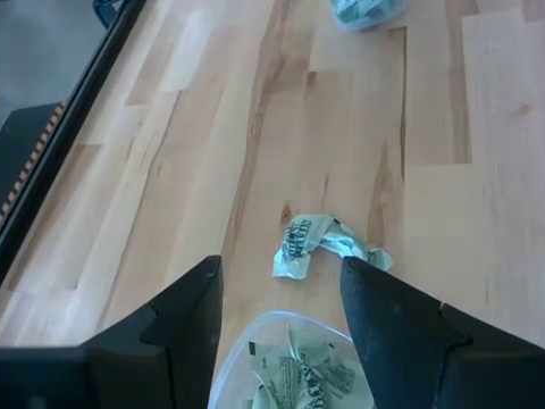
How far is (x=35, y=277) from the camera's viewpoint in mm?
330

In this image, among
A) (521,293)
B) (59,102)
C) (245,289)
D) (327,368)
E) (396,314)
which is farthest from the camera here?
(59,102)

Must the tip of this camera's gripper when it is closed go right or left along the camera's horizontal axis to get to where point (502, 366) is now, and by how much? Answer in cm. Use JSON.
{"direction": "right", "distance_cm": 2.7}

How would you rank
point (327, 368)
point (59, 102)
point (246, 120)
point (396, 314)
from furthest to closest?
point (59, 102) → point (246, 120) → point (327, 368) → point (396, 314)

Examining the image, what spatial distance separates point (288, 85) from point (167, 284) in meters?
0.213

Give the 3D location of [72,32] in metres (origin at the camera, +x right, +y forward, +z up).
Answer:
(-1.419, 2.508, 1.219)

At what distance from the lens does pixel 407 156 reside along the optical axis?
0.279 meters

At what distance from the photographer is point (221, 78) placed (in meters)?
0.390

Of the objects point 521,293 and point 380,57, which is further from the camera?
point 380,57

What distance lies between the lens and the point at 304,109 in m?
0.332

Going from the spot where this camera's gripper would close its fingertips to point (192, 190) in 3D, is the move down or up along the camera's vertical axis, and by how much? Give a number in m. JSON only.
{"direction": "up", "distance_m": 0.033}

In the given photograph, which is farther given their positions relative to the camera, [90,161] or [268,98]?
[90,161]

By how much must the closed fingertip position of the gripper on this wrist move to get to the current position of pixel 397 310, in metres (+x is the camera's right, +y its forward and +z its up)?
(0.022, -0.035, -0.001)

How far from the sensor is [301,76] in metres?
0.354

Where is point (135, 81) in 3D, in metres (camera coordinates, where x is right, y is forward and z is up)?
(-0.167, 0.438, 0.150)

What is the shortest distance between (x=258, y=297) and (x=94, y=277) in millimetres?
153

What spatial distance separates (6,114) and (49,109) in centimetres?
42.5

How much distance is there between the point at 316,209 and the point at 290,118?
98mm

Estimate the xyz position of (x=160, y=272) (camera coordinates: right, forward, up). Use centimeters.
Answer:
(-9.1, 29.3, -5.5)

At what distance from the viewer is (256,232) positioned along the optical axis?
0.285 meters

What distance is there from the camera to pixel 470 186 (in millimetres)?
253

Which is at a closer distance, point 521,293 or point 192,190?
point 521,293

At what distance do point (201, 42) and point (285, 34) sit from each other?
10.8 centimetres

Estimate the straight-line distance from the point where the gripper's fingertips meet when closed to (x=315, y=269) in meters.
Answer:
0.150

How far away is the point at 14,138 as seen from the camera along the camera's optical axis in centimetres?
206.3

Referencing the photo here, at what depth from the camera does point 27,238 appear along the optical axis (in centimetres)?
36.0
